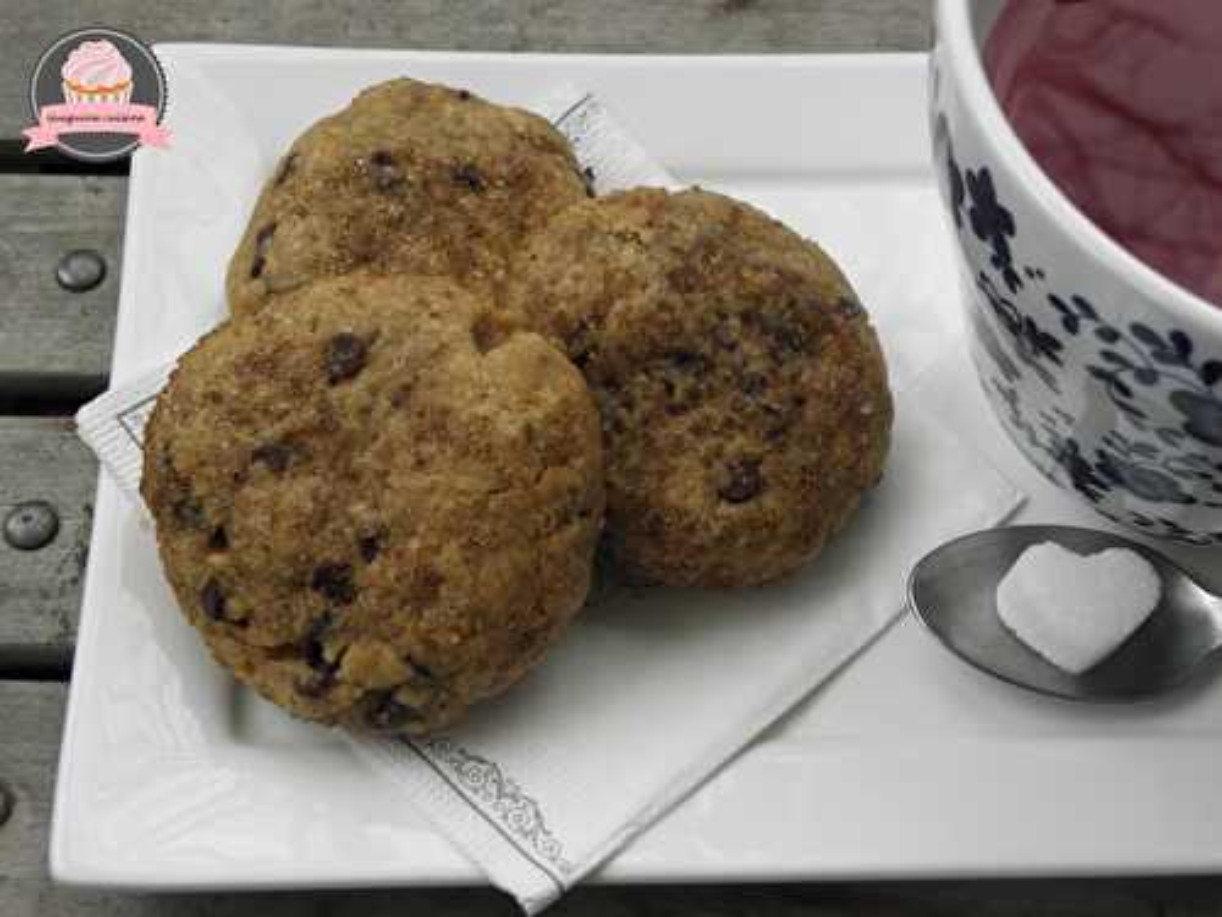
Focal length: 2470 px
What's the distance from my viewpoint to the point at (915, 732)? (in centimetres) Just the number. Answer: 35.7
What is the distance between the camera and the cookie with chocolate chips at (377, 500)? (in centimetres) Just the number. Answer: 34.0
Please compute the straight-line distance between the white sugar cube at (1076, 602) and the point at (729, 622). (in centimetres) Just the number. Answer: 5.1
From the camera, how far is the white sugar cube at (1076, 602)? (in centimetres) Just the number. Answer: 35.9
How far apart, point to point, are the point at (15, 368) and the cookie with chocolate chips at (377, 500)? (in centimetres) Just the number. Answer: 10.9
